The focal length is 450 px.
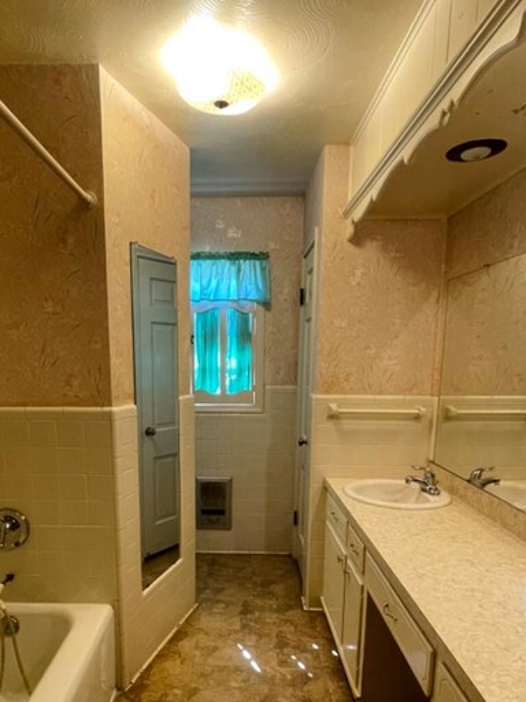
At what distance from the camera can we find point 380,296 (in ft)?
8.13

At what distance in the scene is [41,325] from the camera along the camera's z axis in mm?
1712

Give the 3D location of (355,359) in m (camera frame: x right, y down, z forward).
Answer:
(0.47, 0.08, 2.46)

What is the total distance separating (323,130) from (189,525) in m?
2.05

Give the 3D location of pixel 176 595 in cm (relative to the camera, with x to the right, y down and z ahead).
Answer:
(-46, 130, 214)

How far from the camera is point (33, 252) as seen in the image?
1724 millimetres

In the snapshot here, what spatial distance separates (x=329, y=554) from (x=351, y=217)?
5.56ft

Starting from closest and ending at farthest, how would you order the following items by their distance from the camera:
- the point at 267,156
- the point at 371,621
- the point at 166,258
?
the point at 371,621 < the point at 166,258 < the point at 267,156

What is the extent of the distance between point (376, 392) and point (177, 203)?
4.54ft

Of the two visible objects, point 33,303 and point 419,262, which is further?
point 419,262

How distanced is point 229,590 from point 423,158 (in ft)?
7.92

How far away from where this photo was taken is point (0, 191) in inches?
68.3

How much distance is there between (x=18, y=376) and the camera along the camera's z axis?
170 centimetres

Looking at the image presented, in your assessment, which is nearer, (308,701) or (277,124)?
(308,701)

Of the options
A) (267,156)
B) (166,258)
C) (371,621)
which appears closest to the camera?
(371,621)

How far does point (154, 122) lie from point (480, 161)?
132 cm

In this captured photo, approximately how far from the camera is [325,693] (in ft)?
5.74

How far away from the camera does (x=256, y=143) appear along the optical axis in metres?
2.49

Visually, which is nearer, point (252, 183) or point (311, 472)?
point (311, 472)

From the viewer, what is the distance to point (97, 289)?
5.67ft

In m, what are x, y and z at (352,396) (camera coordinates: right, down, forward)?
(0.46, 0.27, 2.44)

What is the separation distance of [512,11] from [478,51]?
12cm

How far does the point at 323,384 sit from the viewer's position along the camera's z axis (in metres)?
2.44
